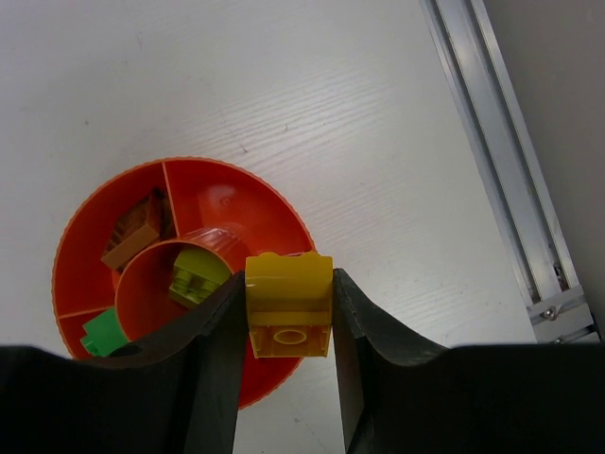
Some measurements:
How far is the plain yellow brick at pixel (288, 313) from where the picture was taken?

I'd estimate 14.0cm.

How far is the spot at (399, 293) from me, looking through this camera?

Its depth is about 31.4cm.

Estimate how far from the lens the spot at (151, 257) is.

It's about 18.9cm away.

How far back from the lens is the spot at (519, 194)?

The depth is 33.6cm.

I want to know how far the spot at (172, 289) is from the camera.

21.5cm or so.

